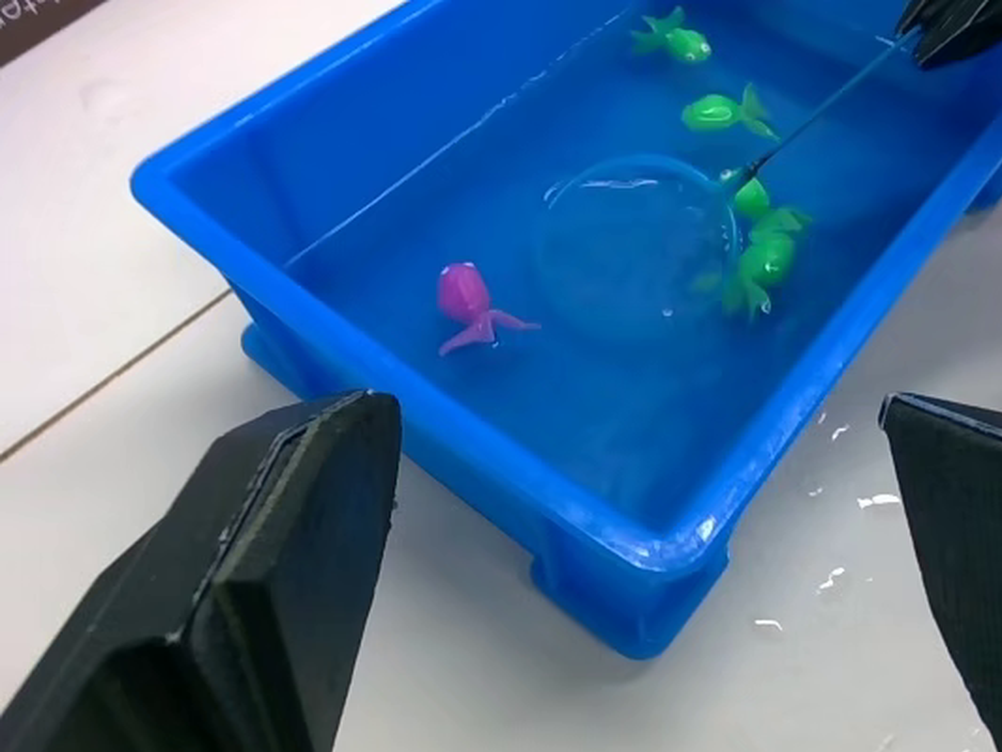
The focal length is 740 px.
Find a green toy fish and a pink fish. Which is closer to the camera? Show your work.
Green toy fish: at (687, 46), depth ≈ 31.9 cm
Pink fish: at (465, 301), depth ≈ 24.6 cm
Compare the depths: 24.6 < 31.9
Closer to the camera: pink fish
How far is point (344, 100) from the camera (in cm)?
24.7
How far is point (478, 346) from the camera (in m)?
0.26
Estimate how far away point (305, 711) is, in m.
0.07
